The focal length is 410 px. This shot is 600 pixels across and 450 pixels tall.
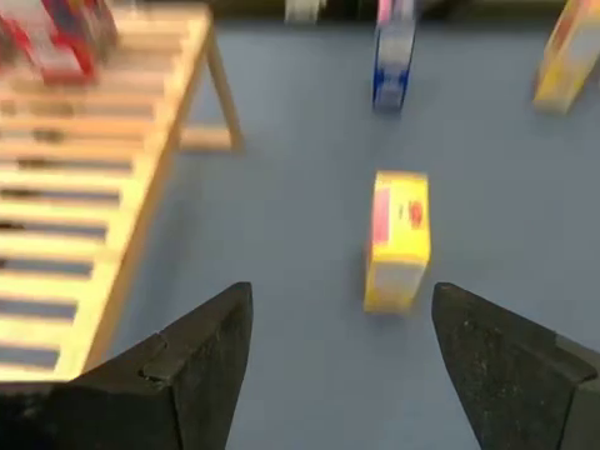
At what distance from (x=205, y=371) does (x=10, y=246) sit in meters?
0.255

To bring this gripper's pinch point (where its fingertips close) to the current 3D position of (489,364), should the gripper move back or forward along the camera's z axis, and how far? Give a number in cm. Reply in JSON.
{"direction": "back", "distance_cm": 3.1}

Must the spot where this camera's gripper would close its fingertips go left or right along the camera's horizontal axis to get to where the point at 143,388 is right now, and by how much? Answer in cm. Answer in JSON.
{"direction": "left", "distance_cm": 3.4}

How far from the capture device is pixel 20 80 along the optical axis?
34.6 centimetres

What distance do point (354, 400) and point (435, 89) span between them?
0.414 metres

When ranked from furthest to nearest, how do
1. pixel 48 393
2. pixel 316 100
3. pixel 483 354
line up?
pixel 316 100
pixel 483 354
pixel 48 393

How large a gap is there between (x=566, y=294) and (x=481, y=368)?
0.383 meters

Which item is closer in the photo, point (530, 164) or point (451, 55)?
point (530, 164)

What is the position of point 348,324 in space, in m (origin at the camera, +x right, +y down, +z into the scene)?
(0.046, 0.096, 0.388)

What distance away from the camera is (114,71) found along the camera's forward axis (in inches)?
13.59

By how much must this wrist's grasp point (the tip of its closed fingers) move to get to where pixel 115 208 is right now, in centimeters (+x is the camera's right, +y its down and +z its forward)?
(-13.7, -3.1, 16.6)

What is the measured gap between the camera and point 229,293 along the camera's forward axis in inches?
3.84

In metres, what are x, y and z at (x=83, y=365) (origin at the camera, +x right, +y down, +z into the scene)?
(-0.118, 0.076, 0.220)

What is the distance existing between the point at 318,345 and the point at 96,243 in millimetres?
215

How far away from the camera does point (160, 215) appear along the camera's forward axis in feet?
1.540

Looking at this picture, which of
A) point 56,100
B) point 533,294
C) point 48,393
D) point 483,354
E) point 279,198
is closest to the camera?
point 48,393

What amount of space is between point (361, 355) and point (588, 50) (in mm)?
416

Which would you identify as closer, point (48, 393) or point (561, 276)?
point (48, 393)

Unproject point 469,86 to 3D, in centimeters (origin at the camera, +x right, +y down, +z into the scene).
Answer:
(23.0, -18.8, 54.5)

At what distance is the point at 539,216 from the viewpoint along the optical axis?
1.430 feet

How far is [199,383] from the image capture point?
0.069 m

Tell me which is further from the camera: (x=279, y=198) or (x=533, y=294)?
(x=279, y=198)

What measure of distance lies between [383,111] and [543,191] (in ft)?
0.706

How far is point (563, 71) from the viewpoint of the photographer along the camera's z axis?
47.0 cm

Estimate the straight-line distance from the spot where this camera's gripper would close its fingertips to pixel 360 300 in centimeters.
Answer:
29.9

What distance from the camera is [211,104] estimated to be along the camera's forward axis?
0.557m

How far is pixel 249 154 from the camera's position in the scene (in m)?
0.508
